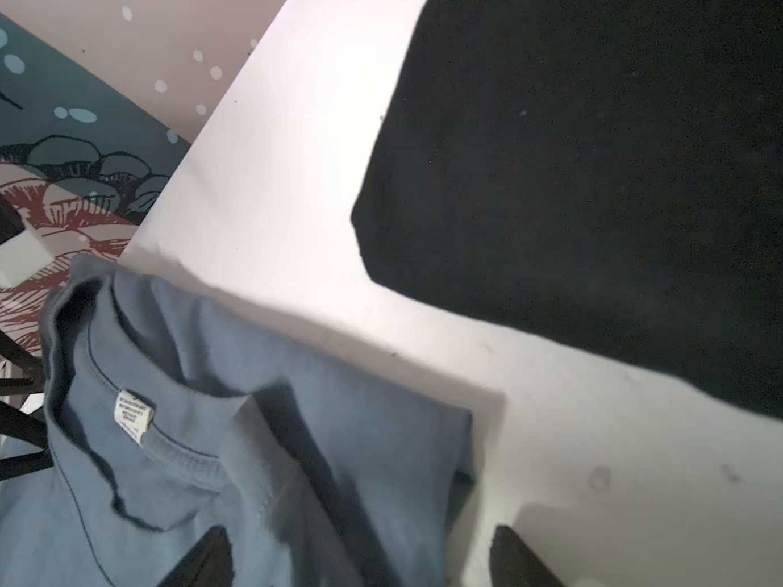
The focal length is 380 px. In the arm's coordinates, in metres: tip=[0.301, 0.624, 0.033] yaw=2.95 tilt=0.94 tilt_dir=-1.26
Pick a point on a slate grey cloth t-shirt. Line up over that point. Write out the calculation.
Slate grey cloth t-shirt: pixel (288, 449)
Where the gripper would land: (374, 543)
Error right in the image ≈ -0.031 m
Error up in the image ≈ 0.023 m
Image right, in the arm's axes = (cos(yaw), sin(yaw)) = (cos(2.95), sin(2.95)) = (-0.982, 0.190)
Image up, in the arm's axes = (-sin(yaw), cos(yaw)) = (-0.190, -0.982)
Move = error right * image right + error up * image up = -0.031 * (-0.982, 0.190) + 0.023 * (-0.190, -0.982) = (0.026, -0.028) m
New position = tip + move = (0.301, 0.624) + (0.026, -0.028) = (0.327, 0.596) m
Distance to move = sqrt(0.026^2 + (-0.028)^2) = 0.038 m
Lined up before the move (within 0.02 m)? 0.038 >= 0.02, so no
